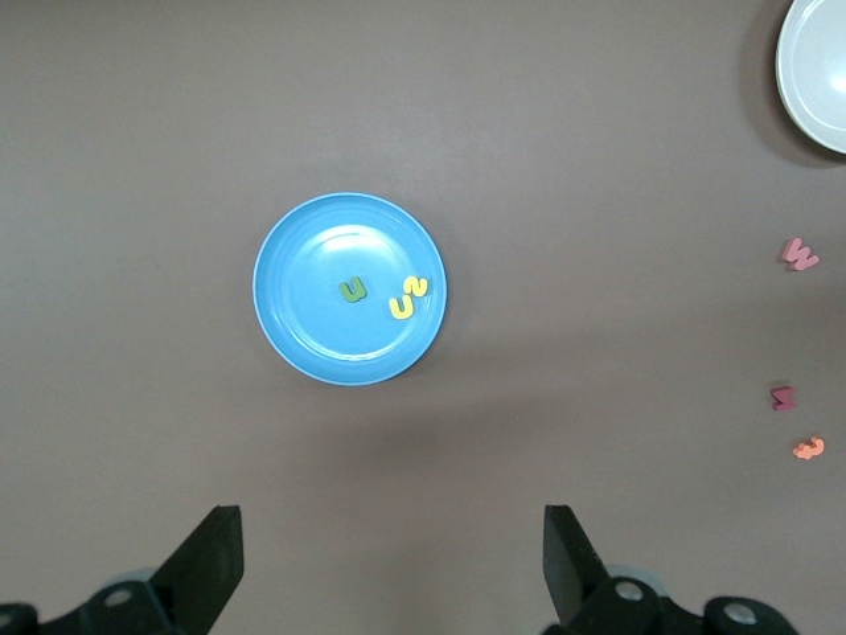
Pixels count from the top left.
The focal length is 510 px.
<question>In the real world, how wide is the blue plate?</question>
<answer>Approx. 20.0 cm.</answer>
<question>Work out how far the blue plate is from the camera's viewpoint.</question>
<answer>Approx. 54.6 cm.</answer>
